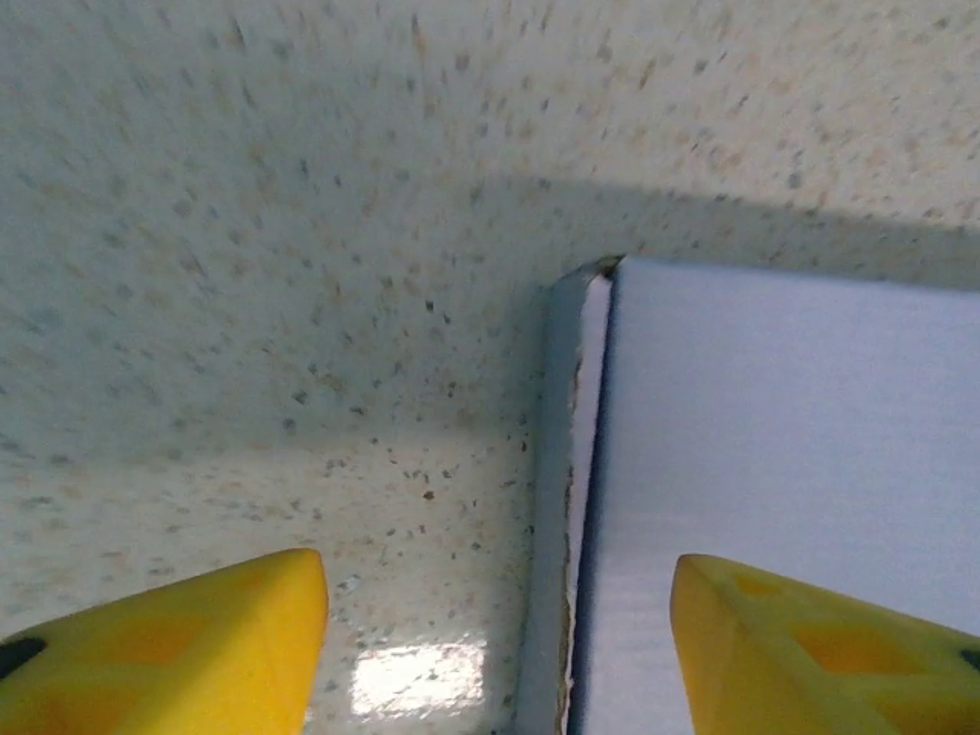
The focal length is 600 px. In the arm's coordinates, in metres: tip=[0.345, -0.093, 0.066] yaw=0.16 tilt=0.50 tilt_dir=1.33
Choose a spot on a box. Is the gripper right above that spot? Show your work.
Box: at (781, 421)
Spot straight below the gripper: (453, 503)
Offset right in the picture ≈ 0.064 m
Offset up in the picture ≈ 0.022 m
Picture right, in the arm's axes = (cos(yaw), sin(yaw)) = (cos(0.16), sin(0.16)) = (0.987, 0.159)
Picture up, in the arm's axes = (-sin(yaw), cos(yaw)) = (-0.159, 0.987)
Move = offset right × picture right + offset up × picture up = 0.064 × (0.987, 0.159) + 0.022 × (-0.159, 0.987) = (0.060, 0.032) m
New position = tip + move = (0.345, -0.093) + (0.060, 0.032) = (0.405, -0.061) m
Distance to move = √(0.060² + 0.032²) = 0.068 m
Lined up (within 0.02 m)? 0.068 ≥ 0.02, so no
